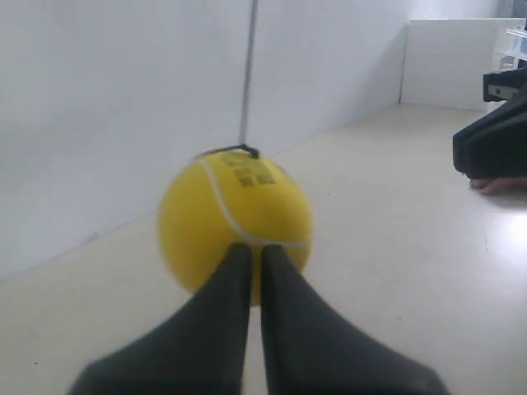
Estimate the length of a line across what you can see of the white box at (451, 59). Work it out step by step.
True size ≈ 28.7 cm
Endpoints: (405, 54), (512, 66)
Size in pixels = sqrt((512 - 405)^2 + (66 - 54)^2) = 108 px
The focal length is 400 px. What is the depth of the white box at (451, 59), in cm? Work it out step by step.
Depth = focal length * true size / size in pixels = 400 * 28.7 / 108 = 106.3 cm
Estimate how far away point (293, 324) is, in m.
0.07
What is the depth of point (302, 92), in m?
0.78
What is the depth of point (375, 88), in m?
1.02
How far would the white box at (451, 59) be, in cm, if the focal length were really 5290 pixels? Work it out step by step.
Depth = focal length * true size / size in pixels = 5290 * 28.7 / 108 = 1405.8 cm
